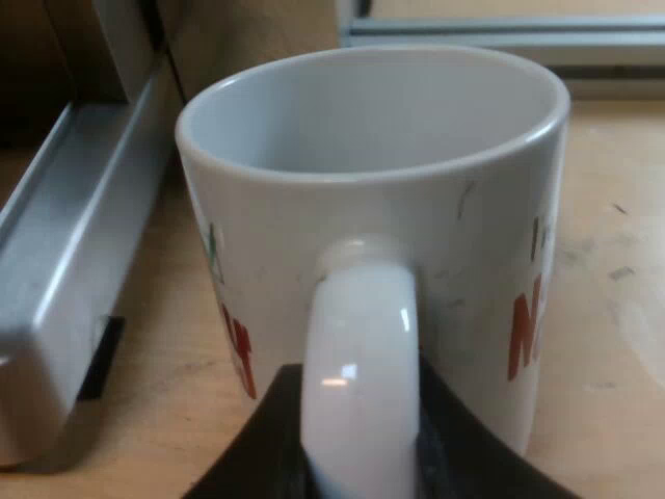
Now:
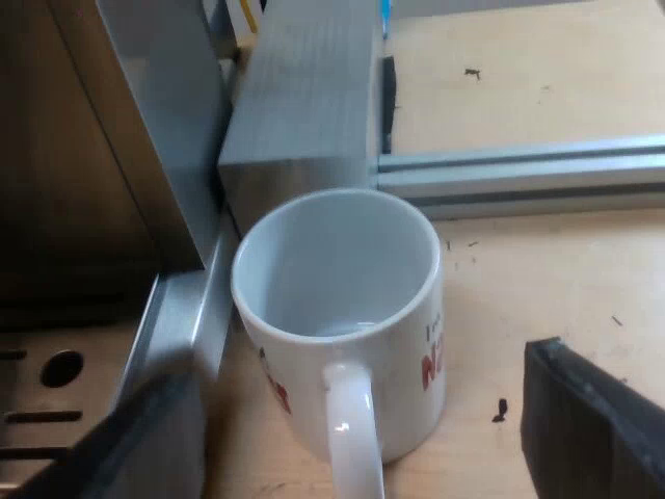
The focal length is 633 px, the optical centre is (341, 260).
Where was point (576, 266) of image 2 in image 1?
[572, 155]
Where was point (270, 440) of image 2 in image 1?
[194, 315]
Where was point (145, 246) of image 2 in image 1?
[55, 66]
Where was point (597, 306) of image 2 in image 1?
[595, 195]
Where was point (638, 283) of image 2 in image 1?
[643, 174]
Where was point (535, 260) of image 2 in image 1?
hidden
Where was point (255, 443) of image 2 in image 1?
[175, 317]
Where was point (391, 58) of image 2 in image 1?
out of view
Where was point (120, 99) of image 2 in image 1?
out of view
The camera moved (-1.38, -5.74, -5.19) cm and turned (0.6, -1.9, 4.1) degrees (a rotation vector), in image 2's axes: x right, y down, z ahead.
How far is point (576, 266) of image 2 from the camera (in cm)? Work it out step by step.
In image 1: (572, 155)
Lens distortion: small
Corrected for the turn = (572, 155) rotated by (-0.6, 1.9, -4.1) degrees = (588, 143)
Parallax in y = 143 - 266 = -123 px
Pixels from centre = 143 - 260 = -117 px
Depth = (focal length · move down - pixels from centre · move ahead) / parallax = (633 · (-5.74) - (-117) · (-5.19)) / (-123) = (-3633.42 - 607.23) / (-123) = -4240.65 / (-123) = 34.5 cm
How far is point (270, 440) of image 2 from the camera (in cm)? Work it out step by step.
In image 1: (194, 315)
Lens distortion: small
Corrected for the turn = (194, 315) rotated by (-0.6, 1.9, -4.1) degrees = (220, 331)
Parallax in y = 331 - 440 = -109 px
Pixels from centre = 331 - 260 = 71 px
Depth = (focal length · move down - pixels from centre · move ahead) / parallax = (633 · (-5.74) - 71 · (-5.19)) / (-109) = (-3633.42 - (-368.49)) / (-109) = -3264.93 / (-109) = 30.0 cm
